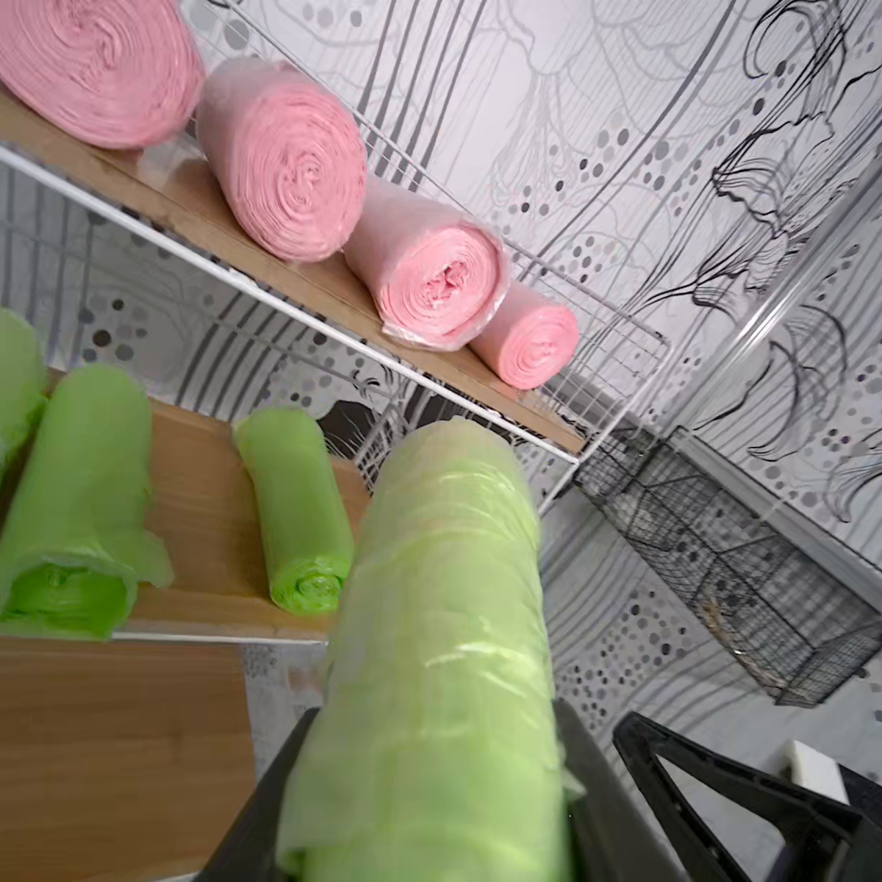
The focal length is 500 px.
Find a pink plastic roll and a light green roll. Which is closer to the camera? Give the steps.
Pink plastic roll: at (99, 62), depth ≈ 12.5 cm
Light green roll: at (305, 525), depth ≈ 27.9 cm
Comparison: 12.5 < 27.9
Answer: pink plastic roll
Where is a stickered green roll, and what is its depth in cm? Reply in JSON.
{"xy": [74, 556], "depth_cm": 17.6}
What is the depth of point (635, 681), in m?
0.732
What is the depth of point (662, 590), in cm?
74.4
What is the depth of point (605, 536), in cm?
82.9
